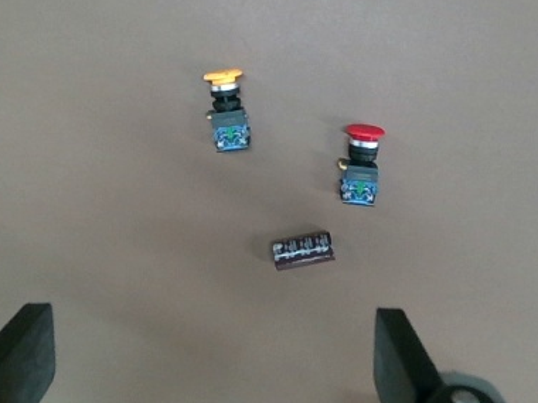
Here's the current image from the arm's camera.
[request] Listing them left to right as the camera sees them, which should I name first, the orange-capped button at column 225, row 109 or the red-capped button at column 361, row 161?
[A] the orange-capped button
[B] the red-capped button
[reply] A
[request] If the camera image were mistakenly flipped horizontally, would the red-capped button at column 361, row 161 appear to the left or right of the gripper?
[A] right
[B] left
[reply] B
